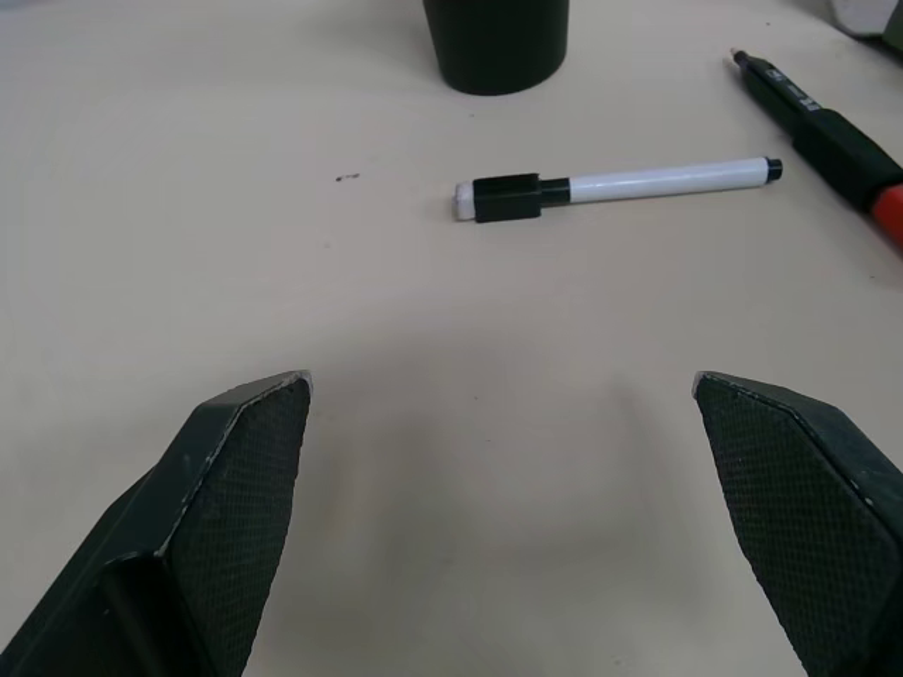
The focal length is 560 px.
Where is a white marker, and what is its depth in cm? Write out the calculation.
Position in the image: (502, 198)
Endpoints: (456, 203), (782, 171)
Apparent span = sqrt((782 - 456)**2 + (203 - 171)**2) = 328 px
Actual span ~ 11.0 cm
Depth = focal length * actual span / apparent span = 560 * 11.0 / 328 = 18.8 cm
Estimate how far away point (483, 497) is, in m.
0.13
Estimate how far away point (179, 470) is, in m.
0.06
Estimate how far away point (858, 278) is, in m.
0.16
